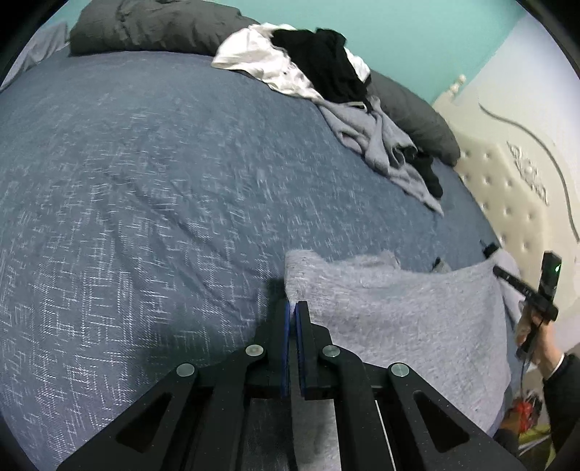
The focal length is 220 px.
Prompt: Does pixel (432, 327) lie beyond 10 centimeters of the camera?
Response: yep

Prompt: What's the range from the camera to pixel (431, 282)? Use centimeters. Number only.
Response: 23.8

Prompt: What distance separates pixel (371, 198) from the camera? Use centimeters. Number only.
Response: 34.0

